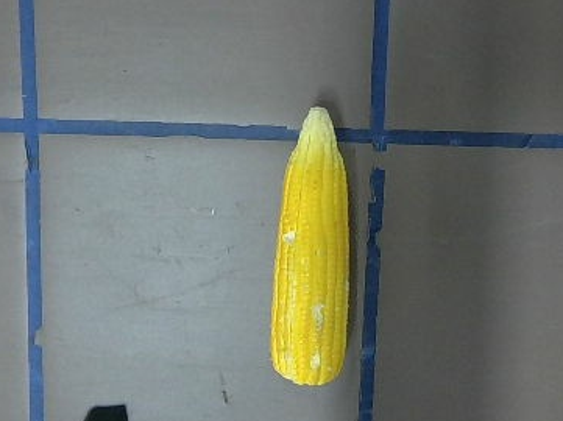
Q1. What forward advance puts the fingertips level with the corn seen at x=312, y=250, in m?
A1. 0.292

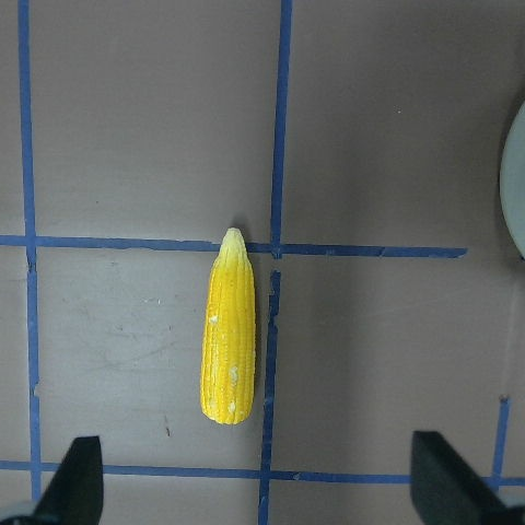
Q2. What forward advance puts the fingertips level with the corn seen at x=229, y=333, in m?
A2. 0.289

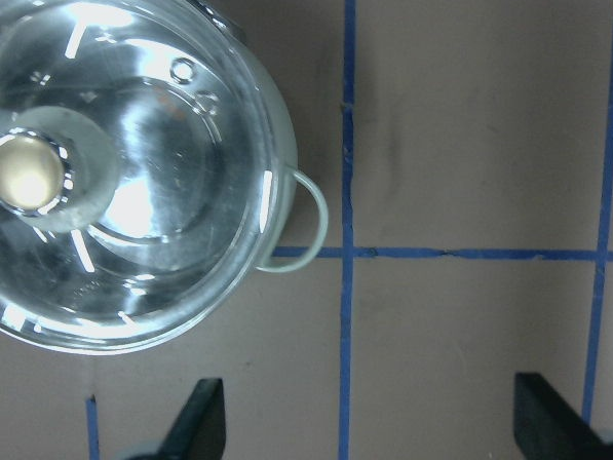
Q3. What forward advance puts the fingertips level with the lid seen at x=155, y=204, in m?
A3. 0.240

